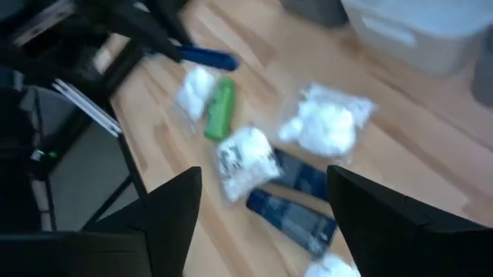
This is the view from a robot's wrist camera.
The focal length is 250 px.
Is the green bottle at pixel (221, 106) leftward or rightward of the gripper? Left
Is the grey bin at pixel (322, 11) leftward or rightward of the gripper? Right
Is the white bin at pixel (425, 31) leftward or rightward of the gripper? Right
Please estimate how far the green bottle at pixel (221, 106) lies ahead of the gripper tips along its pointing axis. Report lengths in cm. 26.4 cm
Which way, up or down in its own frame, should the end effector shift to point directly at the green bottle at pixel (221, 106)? Down
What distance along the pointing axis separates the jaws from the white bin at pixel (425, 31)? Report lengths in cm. 12.6 cm
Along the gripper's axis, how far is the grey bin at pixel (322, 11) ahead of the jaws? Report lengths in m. 0.245 m
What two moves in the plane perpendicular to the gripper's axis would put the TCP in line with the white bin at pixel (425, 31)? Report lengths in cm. Right by 13.6 cm; up by 6.6 cm
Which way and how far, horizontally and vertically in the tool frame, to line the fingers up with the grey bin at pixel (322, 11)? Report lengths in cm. Right by 8.2 cm; up by 9.4 cm
